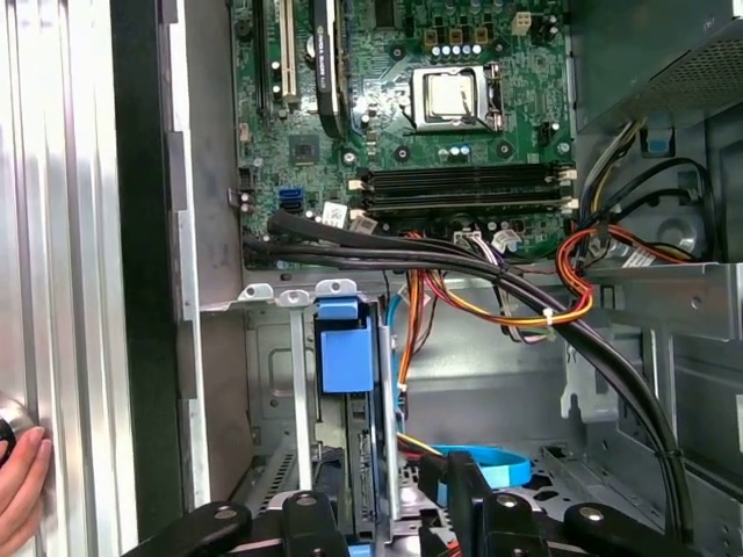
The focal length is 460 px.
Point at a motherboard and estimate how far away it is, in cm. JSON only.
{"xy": [396, 116], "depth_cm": 33.5}
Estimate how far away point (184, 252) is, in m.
0.183
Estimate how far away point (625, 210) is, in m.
0.339
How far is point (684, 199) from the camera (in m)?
0.342
